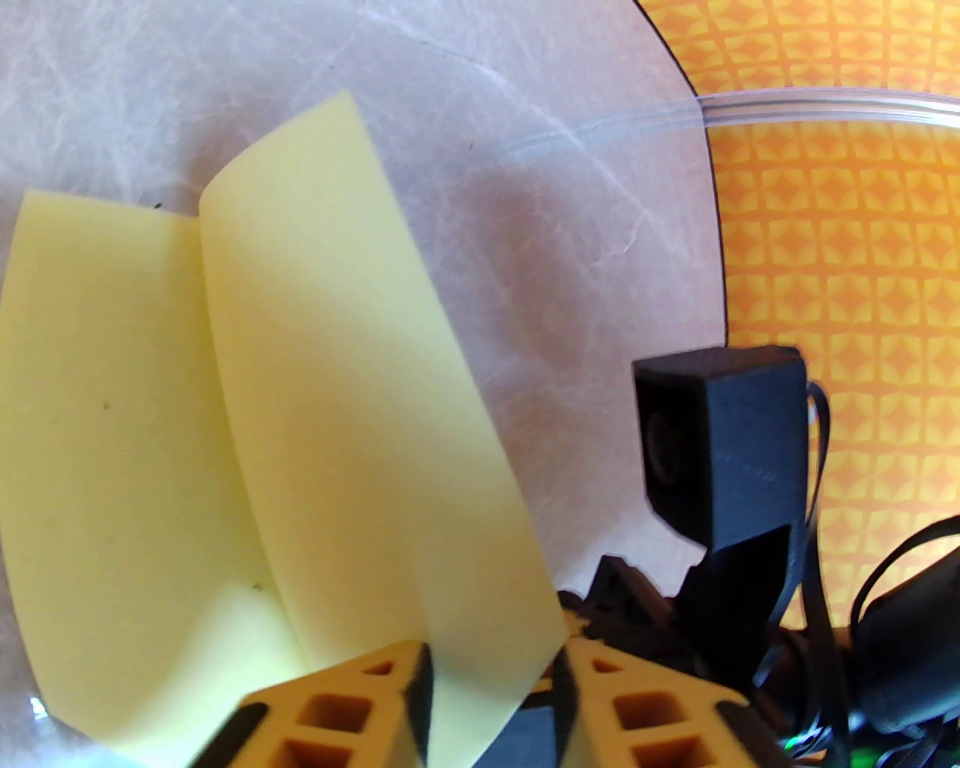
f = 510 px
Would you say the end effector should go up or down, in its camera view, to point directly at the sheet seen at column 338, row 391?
up

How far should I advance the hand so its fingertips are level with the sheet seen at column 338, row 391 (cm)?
~1.4 cm

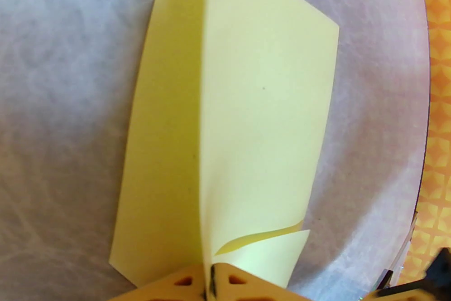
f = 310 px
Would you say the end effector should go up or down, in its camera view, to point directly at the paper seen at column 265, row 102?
up

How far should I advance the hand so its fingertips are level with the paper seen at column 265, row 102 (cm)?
~3.7 cm

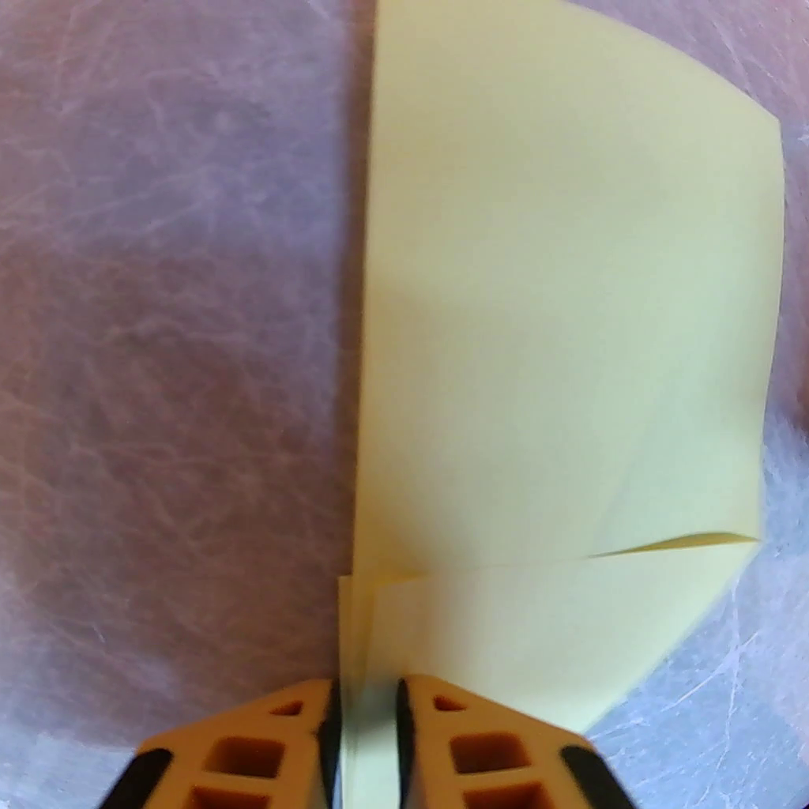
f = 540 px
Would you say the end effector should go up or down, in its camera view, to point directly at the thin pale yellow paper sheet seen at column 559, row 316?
up

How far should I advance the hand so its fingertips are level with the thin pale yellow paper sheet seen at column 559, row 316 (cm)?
~1.9 cm

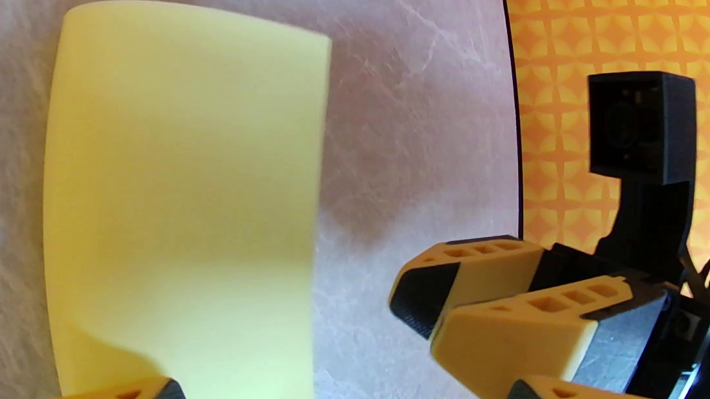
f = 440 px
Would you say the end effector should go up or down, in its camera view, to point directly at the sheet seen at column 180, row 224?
up

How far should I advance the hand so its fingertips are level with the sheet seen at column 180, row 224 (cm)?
~2.4 cm

